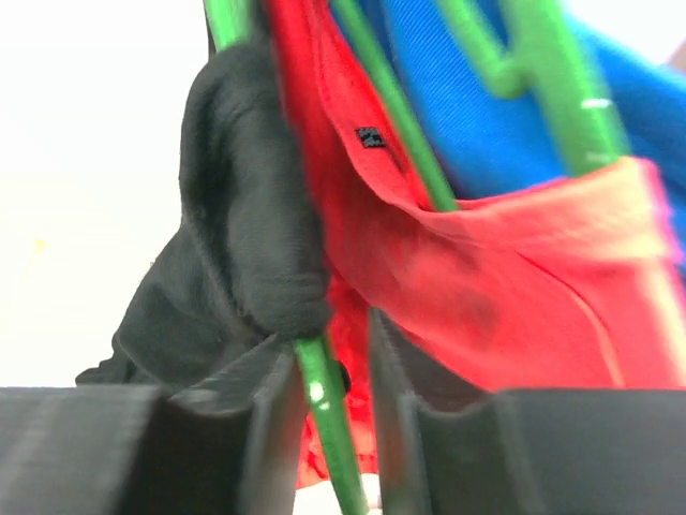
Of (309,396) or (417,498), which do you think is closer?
(417,498)

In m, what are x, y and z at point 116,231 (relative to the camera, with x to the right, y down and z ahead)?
(-0.313, -0.043, 0.576)

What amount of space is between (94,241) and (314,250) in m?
0.52

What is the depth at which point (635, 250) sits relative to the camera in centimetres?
8.5

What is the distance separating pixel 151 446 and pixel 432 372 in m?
0.06

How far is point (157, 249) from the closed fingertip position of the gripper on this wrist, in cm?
44.0

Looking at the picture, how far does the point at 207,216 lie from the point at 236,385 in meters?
0.07

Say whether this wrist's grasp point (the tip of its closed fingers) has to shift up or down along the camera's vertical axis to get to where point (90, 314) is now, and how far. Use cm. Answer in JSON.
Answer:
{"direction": "down", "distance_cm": 4.8}

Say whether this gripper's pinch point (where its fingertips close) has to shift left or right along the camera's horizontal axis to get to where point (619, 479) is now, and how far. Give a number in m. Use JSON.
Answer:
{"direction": "right", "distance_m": 0.021}

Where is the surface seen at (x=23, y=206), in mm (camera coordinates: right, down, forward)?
(-466, -81, 606)

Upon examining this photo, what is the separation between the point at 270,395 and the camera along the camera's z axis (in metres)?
0.07

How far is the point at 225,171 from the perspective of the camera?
0.426 ft

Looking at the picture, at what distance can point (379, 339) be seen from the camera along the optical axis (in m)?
0.11

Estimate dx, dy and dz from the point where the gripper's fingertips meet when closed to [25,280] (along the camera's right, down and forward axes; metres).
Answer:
(-0.420, 0.005, 0.402)

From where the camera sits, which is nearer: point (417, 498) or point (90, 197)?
point (417, 498)

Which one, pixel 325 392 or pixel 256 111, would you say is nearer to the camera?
pixel 325 392

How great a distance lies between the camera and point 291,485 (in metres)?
0.09

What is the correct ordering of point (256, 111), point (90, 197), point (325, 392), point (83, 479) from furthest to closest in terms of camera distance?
point (90, 197) > point (256, 111) > point (325, 392) > point (83, 479)

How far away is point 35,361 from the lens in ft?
1.71

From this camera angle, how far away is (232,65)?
0.12m

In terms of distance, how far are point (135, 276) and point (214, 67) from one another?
49.3 cm

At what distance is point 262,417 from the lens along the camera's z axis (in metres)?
0.06

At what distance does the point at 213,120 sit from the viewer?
125 millimetres

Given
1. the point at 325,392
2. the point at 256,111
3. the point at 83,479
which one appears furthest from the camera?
the point at 256,111

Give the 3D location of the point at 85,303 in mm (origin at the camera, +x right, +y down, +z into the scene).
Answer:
(-336, 53, 543)

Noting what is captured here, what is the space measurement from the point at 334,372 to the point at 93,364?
1.691 ft

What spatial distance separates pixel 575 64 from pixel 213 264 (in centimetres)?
10.5
